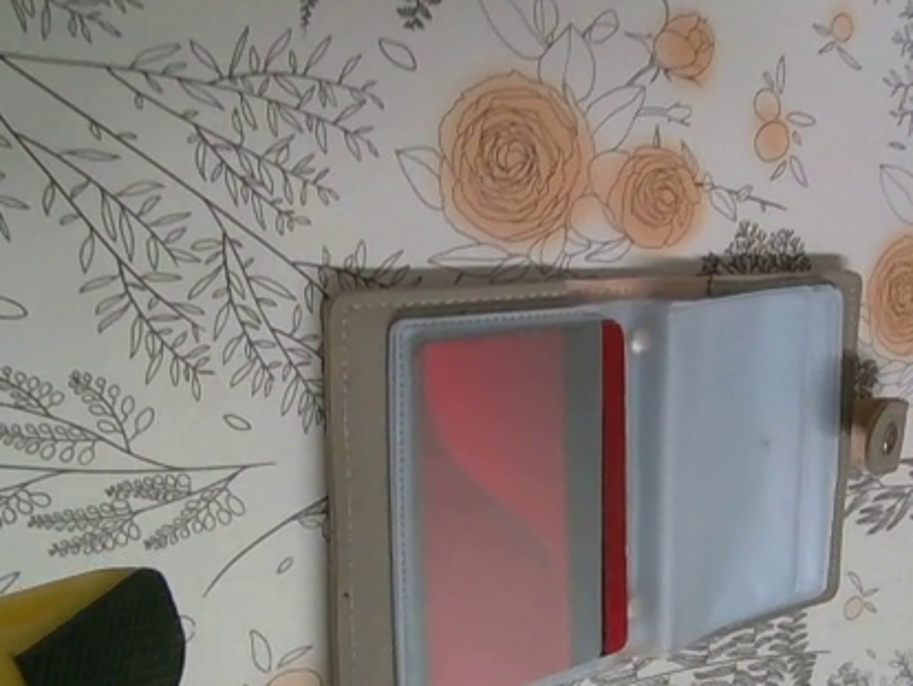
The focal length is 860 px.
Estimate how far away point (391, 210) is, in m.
0.188
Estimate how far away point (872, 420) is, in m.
0.256
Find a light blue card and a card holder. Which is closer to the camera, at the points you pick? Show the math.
Light blue card: at (750, 466), depth: about 23.0 cm
Card holder: at (360, 508), depth: about 18.5 cm
Comparison: 18.5 < 23.0
Closer: card holder
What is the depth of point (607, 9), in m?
0.210
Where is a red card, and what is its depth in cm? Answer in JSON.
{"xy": [514, 521], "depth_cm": 20.1}
